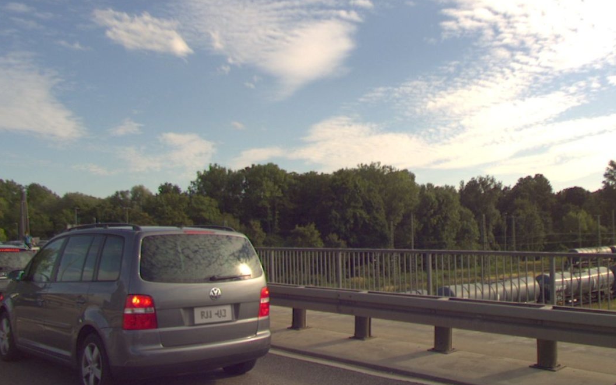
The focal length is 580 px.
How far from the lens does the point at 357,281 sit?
1141cm

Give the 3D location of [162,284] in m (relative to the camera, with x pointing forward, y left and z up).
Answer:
(5.24, 1.28, -0.79)

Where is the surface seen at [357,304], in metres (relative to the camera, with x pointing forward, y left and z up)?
(7.44, -0.64, -1.41)

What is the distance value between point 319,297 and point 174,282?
9.90 feet

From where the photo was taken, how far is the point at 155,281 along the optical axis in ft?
17.1

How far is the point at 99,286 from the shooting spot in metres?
5.42

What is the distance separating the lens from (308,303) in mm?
8098

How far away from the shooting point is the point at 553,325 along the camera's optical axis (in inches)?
2092

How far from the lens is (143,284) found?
5.21 metres

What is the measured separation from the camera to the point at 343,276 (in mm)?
11801

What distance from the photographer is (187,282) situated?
5.41m

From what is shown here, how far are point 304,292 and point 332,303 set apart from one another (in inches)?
20.3

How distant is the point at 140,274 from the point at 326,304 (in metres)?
3.15

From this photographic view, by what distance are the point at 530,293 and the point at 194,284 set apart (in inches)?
222

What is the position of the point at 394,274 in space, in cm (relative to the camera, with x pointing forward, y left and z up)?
(1082, -163, -150)

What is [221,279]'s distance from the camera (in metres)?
5.51

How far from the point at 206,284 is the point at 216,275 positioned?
27 cm
